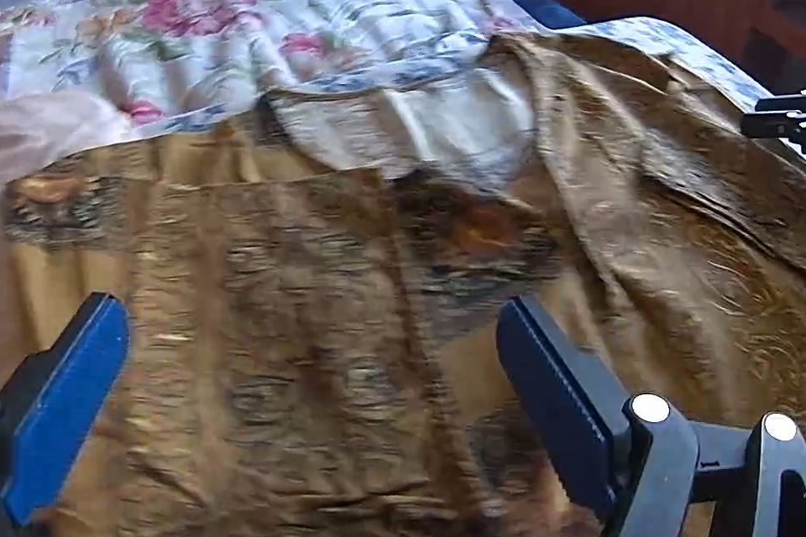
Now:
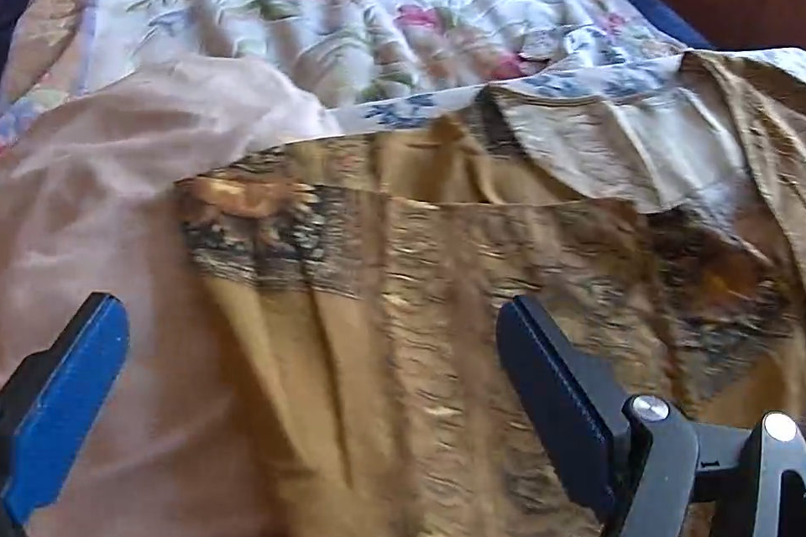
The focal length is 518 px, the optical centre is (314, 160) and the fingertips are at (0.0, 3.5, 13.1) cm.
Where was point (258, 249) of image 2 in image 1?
[49, 223]
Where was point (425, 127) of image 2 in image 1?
[209, 130]
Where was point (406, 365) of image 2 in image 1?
[145, 301]
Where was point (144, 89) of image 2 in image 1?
out of view
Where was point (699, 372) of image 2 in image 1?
[439, 313]
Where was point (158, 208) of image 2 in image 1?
out of view
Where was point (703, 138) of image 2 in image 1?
[491, 109]
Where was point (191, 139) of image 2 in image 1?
[20, 153]
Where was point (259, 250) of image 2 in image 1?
[50, 223]
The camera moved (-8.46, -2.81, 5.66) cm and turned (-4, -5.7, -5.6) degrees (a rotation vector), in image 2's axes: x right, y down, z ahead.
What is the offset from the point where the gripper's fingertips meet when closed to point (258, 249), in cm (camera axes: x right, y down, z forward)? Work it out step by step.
Match in image 1: (49, 223)
Lens distortion: too large to triangulate
Depth by eye ≈ 17.5 cm
Right of the camera = (x - centre x) * depth / focal length = (258 - 314) * 17.5 / 518 = -1.9 cm
Down from the camera = (y - centre y) * depth / focal length = (249 - 160) * 17.5 / 518 = 3.0 cm
From the fingertips = (right, down, depth) - fingertips = (-1.9, 3.0, 17.5) - (0.0, 3.5, 13.1) = (-1.9, -0.5, 4.4) cm
Between the fingers? no
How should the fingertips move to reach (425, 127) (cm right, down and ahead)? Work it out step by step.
Match in image 1: (209, 130)
Lens distortion: small
With the camera's turn undone = (209, 130) rotated by (4, 5.7, 5.6) degrees = (266, 87)
Parallax in x = 266 - 425 = -159 px
Pixels from centre = 266 - 314 = -48 px
Depth = (focal length * move right - pixels from centre * move ahead) / parallax = (518 * (-8.46) - (-48) * 5.66) / (-159) = (-4382.28 - (-271.68)) / (-159) = -4110.6 / (-159) = 25.9 cm
Right of the camera = (x - centre x) * depth / focal length = (425 - 314) * 25.9 / 518 = 5.5 cm
Down from the camera = (y - centre y) * depth / focal length = (127 - 160) * 25.9 / 518 = -1.6 cm
From the fingertips = (right, down, depth) - fingertips = (5.5, -1.6, 25.9) - (0.0, 3.5, 13.1) = (5.5, -5.1, 12.8) cm
Between the fingers? no
